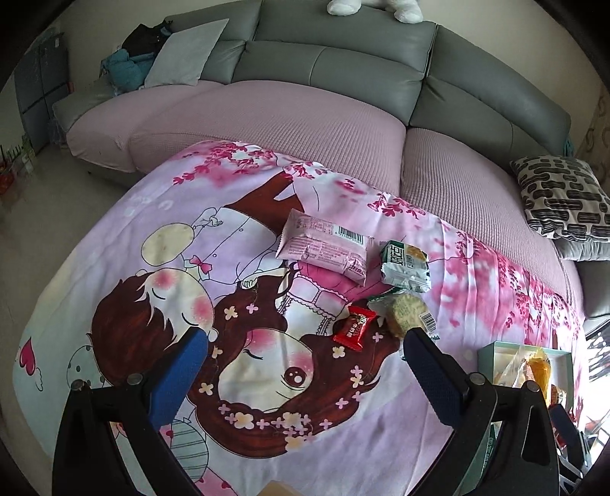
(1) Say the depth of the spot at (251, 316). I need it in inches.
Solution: Roughly 9 in
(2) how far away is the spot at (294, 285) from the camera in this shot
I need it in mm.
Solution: Roughly 239 mm
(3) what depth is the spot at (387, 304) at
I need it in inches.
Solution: Roughly 9 in
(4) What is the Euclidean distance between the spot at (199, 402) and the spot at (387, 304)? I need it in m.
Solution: Roughly 0.20 m
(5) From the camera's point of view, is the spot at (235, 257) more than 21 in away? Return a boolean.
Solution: False
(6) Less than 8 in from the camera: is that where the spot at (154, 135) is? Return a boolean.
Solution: False
